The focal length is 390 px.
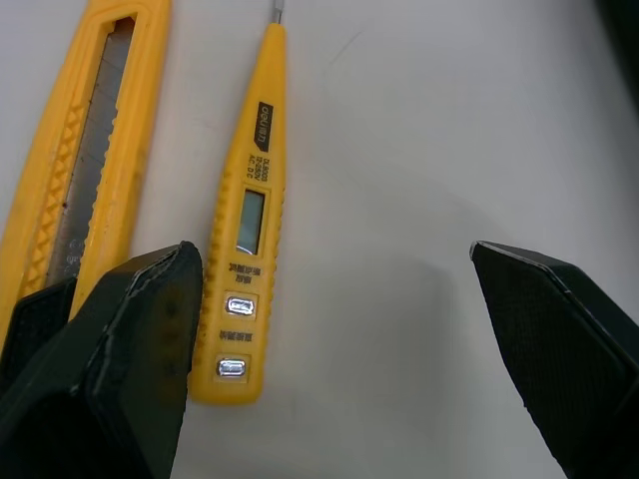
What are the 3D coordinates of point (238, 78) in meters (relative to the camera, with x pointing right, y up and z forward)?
(-0.026, 0.052, 0.127)

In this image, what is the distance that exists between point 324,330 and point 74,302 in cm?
6.3

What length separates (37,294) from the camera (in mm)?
95

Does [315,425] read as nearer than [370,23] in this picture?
Yes

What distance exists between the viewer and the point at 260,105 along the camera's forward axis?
0.386 ft

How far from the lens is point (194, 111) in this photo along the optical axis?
12.3 cm

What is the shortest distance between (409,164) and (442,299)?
4.3cm

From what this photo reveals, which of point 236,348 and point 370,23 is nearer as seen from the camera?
point 236,348

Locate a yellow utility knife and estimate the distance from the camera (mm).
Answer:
[84, 150], 116 mm

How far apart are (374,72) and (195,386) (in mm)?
110

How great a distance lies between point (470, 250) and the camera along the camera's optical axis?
10.7 cm

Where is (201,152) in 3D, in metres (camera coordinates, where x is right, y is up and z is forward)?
(-0.036, 0.027, 0.119)

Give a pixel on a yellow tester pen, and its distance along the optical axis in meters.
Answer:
[246, 215], 0.106 meters

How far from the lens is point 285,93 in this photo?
123 mm

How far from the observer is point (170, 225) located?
11.3 cm

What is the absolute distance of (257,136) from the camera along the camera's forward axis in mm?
114

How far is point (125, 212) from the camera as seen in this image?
0.342ft

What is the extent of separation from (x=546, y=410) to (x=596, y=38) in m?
0.123
